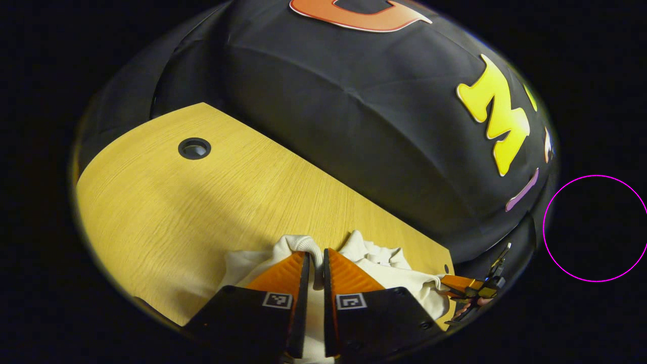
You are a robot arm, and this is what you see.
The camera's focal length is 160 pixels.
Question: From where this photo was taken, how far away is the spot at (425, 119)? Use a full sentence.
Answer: The distance from the camera to the spot at (425, 119) is 27.3 centimeters.

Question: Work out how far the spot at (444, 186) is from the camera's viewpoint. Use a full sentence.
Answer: The spot at (444, 186) appears at a camera distance of 32.2 centimeters.

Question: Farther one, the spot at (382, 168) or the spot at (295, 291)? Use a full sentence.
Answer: Of the spot at (382, 168) and the spot at (295, 291), the one with the larger depth is the spot at (382, 168).

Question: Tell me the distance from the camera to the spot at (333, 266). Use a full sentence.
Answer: As far as I can tell, the spot at (333, 266) is 10.3 centimeters from the camera.

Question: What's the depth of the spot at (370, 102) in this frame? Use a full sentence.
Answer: The camera's distance to the spot at (370, 102) comes out to 28.6 centimeters.

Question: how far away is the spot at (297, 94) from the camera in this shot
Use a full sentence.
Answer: Relative to the camera, the spot at (297, 94) sits at a depth of 28.8 centimeters.

